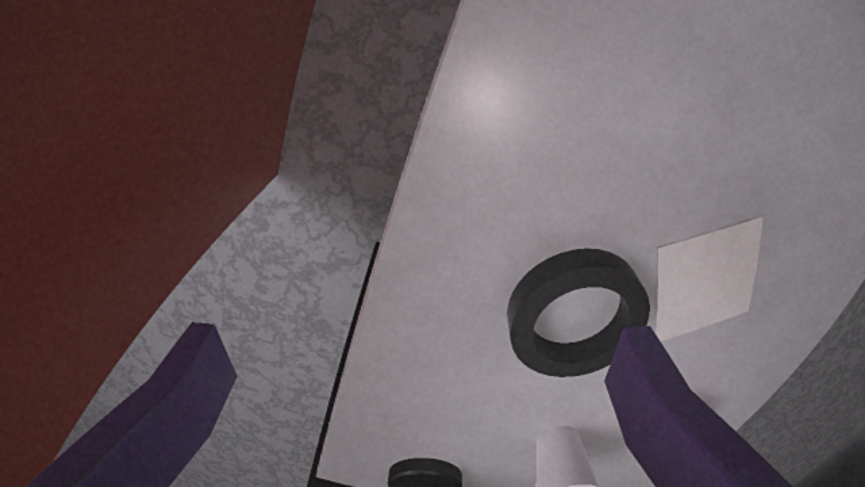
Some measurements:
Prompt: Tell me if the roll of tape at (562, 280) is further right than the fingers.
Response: yep

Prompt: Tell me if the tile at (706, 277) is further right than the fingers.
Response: yep

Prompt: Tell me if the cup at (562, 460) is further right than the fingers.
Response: yep

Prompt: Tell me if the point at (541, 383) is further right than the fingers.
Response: yep

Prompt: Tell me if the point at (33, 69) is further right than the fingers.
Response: nope

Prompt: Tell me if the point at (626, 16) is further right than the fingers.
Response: yep

